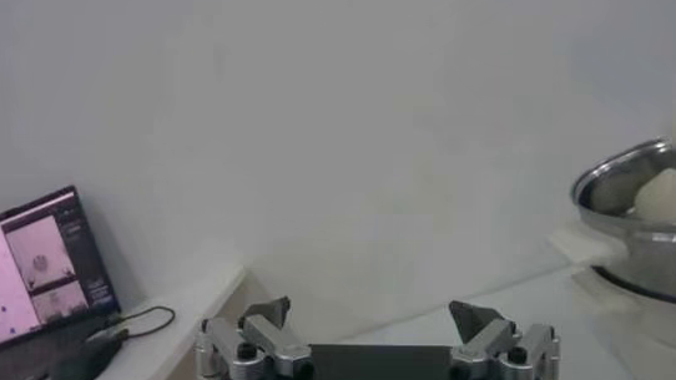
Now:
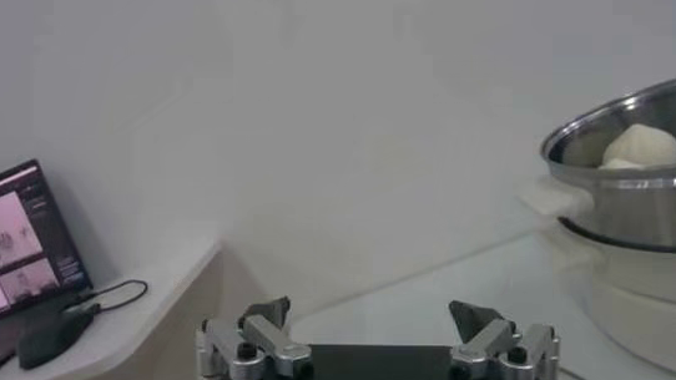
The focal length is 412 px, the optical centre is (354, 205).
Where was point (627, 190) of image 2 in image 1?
[662, 242]
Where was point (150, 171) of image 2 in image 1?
[180, 199]
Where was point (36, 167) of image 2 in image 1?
[74, 193]
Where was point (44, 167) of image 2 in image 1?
[80, 192]
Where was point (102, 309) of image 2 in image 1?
[131, 335]
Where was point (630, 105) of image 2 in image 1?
[662, 148]
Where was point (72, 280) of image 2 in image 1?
[102, 303]
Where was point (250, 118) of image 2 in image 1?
[278, 150]
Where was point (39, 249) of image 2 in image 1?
[71, 272]
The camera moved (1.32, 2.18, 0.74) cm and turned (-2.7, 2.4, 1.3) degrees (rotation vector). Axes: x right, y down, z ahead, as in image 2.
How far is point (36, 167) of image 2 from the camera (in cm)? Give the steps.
Match in image 1: (74, 193)
Lens distortion: small
With the camera's turn undone = (74, 193) rotated by (2.7, -2.4, -1.3) degrees = (47, 180)
Parallax in y = 180 − 167 = 13 px
Pixels from centre = 180 − 205 = -25 px
Depth = (focal length × move down − pixels from centre × move ahead) ÷ parallax = (412 × 2.18 − (-25) × 0.74) ÷ 13 = (898.16 − (-18.5)) ÷ 13 = 916.66 ÷ 13 = 70.5 cm
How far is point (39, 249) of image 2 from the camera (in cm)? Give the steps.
Match in image 1: (71, 272)
Lens distortion: small
With the camera's turn undone = (71, 272) rotated by (2.7, -2.4, -1.3) degrees = (48, 261)
Parallax in y = 261 − 249 = 12 px
Pixels from centre = 261 − 205 = 56 px
Depth = (focal length × move down − pixels from centre × move ahead) ÷ parallax = (412 × 2.18 − 56 × 0.74) ÷ 12 = (898.16 − 41.44) ÷ 12 = 856.72 ÷ 12 = 71.4 cm
